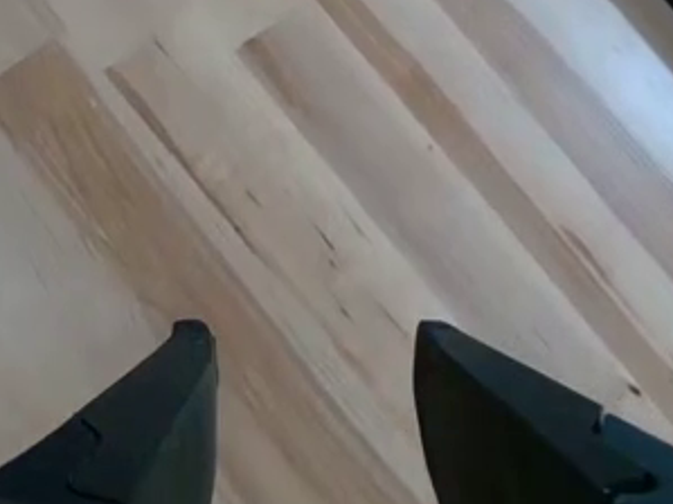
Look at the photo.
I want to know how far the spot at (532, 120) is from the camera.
32.1 centimetres

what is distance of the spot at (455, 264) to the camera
29.9 centimetres

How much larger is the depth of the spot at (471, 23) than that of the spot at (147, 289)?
6.1 centimetres

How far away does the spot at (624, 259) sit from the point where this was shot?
32.3 centimetres

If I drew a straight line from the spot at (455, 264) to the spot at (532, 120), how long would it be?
7.5 centimetres

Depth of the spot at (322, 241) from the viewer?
28.3 centimetres

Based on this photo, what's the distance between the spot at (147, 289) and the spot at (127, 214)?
2.8 centimetres

